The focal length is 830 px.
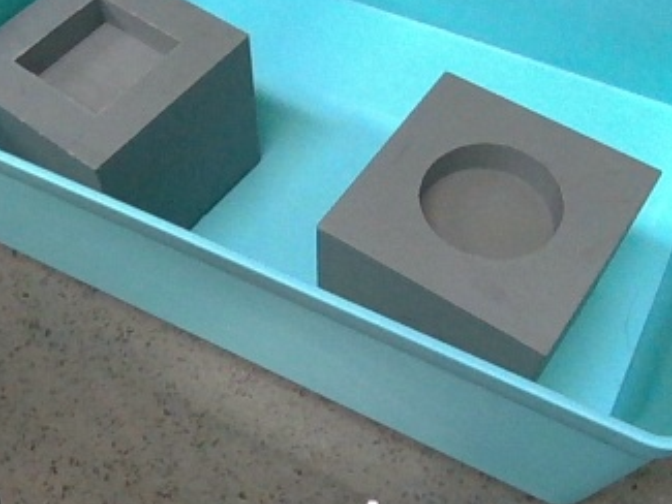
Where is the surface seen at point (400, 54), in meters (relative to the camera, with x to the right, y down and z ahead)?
(0.033, -0.104, 0.451)

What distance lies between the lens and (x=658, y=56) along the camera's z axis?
41.6 centimetres

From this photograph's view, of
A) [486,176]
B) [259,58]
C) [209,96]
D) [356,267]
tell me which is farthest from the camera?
[259,58]

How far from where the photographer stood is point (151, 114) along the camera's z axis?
320mm

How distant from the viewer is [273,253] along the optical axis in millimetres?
382

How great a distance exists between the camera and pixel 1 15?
36.0cm

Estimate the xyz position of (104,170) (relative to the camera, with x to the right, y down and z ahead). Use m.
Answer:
(-0.087, -0.031, 0.308)

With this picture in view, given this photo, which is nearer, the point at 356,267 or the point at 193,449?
the point at 356,267

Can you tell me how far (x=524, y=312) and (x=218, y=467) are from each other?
0.138 meters

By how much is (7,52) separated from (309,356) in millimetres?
179

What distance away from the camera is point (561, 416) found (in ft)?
0.802

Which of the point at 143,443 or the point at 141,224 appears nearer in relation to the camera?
the point at 141,224

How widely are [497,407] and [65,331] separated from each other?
0.198 m

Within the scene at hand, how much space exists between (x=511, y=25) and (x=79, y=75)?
220 mm

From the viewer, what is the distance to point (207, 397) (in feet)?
1.125

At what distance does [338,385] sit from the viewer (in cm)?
31.8

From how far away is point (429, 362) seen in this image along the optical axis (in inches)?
10.20

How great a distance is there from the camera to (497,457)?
0.991 ft

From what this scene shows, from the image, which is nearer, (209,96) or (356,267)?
(356,267)

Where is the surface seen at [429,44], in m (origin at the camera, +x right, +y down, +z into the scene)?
(0.048, -0.110, 0.456)

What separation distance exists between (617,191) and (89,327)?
0.734ft

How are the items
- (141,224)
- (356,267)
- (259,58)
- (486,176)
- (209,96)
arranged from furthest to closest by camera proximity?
1. (259,58)
2. (209,96)
3. (486,176)
4. (356,267)
5. (141,224)

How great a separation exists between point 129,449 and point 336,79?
222 millimetres
